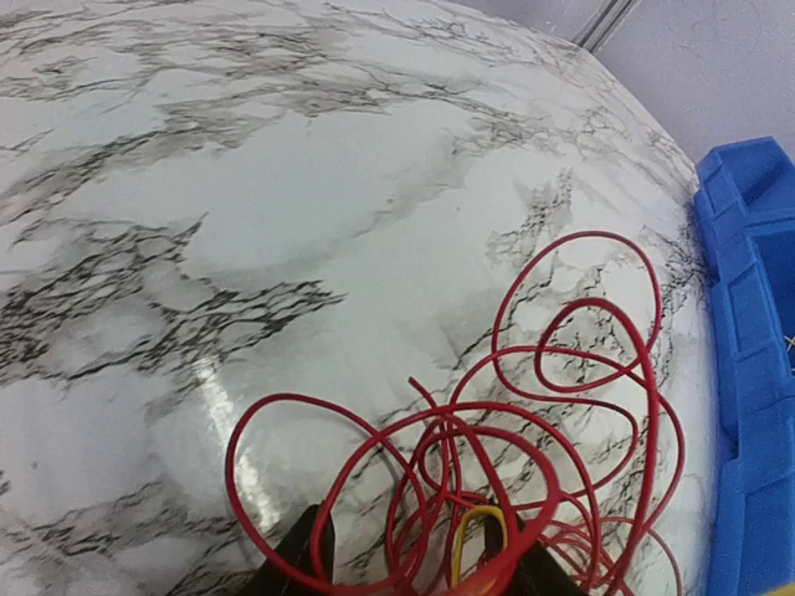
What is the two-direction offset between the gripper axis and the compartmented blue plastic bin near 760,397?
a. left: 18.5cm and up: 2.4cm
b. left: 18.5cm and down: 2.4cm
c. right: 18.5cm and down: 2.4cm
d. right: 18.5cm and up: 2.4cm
c
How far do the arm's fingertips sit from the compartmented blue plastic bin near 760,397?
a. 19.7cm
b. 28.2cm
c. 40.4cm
a
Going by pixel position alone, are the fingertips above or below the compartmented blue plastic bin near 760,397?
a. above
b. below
b
